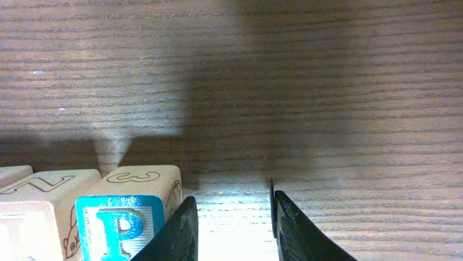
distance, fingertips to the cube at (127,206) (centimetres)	3.9
